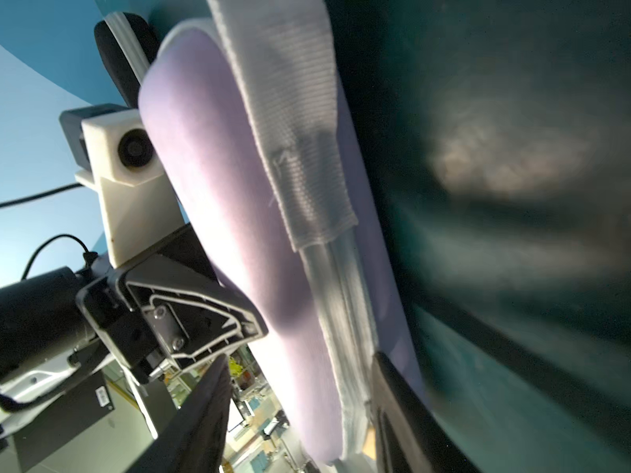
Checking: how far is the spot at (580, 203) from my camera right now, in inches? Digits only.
2.0
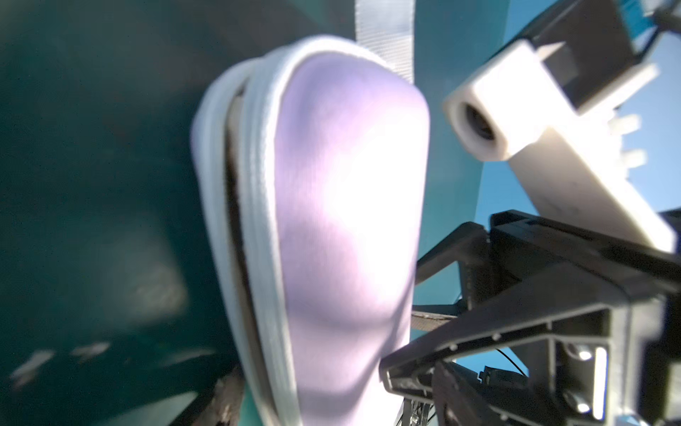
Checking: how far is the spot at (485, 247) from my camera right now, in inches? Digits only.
5.5
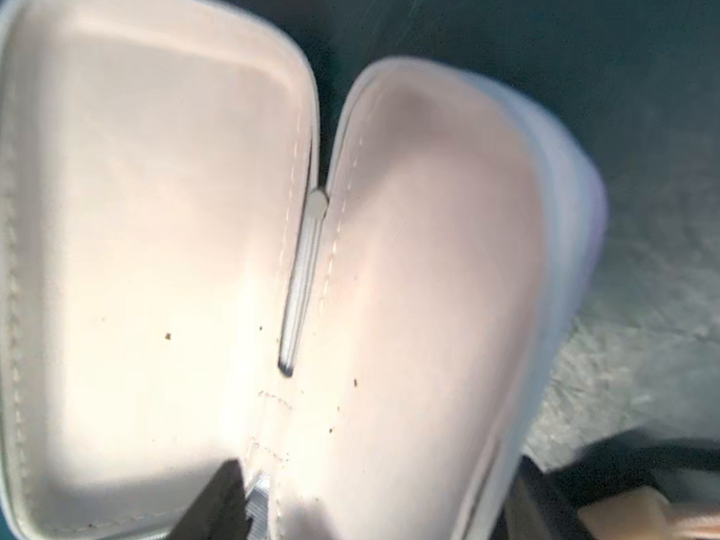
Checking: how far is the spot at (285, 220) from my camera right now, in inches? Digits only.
5.7
